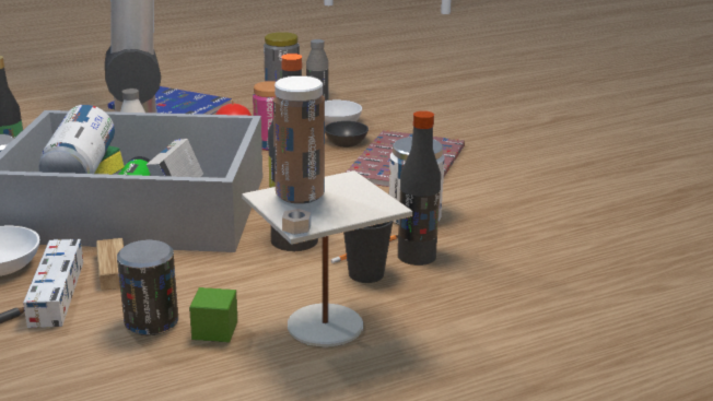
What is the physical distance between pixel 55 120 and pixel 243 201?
1.416ft

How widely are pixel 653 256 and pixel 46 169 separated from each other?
3.120 feet

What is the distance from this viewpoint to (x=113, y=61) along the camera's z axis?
1.73m

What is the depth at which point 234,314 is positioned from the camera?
1.23m

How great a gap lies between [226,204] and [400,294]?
300 millimetres

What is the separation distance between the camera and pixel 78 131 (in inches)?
57.56

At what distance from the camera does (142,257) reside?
1193 mm

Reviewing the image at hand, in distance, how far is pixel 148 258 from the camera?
119.1 centimetres

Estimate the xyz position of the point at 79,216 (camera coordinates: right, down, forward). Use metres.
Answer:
(-0.433, 0.025, 1.434)

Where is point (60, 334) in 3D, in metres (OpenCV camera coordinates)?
(-0.395, 0.180, 1.222)

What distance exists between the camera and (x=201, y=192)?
1.41 m

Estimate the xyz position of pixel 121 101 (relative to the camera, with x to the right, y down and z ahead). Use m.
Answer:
(-0.448, -0.190, 1.762)

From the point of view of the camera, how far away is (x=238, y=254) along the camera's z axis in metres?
1.44

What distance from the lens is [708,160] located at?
1.82m

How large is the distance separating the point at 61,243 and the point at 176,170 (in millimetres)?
234

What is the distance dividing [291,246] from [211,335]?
0.28m

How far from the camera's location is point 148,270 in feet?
3.87
